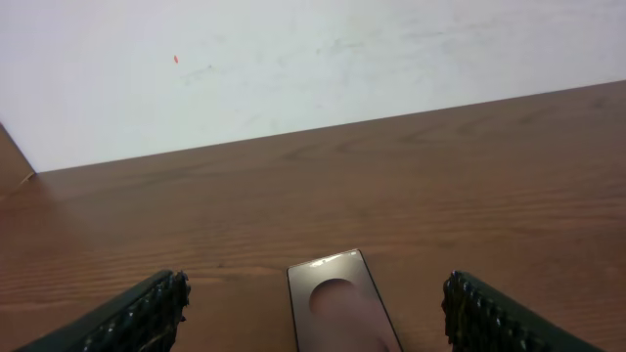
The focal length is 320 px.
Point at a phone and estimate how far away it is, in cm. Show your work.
Pixel: (342, 323)
Opposite edges: (293, 312), (381, 299)
Size in the image = sqrt((381 - 293)^2 + (312 - 299)^2) = 89 px
True size ≈ 7.4 cm
Distance = focal length * true size / size in the image = 320 * 7.4 / 89 = 26.6 cm
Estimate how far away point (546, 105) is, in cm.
56.0
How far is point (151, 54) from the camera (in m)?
0.535
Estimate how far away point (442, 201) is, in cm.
37.5
